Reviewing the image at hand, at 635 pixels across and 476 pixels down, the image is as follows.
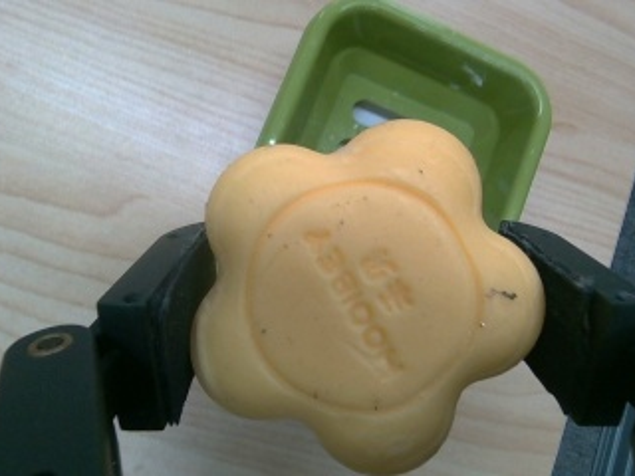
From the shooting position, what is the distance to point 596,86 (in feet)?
0.628

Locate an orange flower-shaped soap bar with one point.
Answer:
(368,298)

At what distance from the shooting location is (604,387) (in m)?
0.070

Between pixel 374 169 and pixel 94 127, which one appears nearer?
pixel 374 169

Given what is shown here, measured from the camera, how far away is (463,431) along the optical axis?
0.174 m

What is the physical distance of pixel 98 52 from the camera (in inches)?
6.69

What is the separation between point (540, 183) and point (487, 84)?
0.055m

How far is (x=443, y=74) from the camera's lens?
16.4cm

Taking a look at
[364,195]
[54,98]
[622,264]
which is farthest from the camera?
[622,264]

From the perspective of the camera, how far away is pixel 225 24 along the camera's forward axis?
17.5cm

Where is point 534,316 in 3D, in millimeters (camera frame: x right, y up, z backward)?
(38, -14, -74)

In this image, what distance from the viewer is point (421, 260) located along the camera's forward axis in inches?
2.55

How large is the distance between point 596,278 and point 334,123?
117mm

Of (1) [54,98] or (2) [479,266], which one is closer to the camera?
(2) [479,266]

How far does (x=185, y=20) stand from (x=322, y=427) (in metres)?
0.167

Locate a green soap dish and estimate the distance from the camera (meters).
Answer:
[427,110], 0.173 meters

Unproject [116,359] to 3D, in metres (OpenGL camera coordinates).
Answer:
(-0.031, -0.019, -0.068)

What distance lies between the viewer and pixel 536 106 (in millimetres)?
152
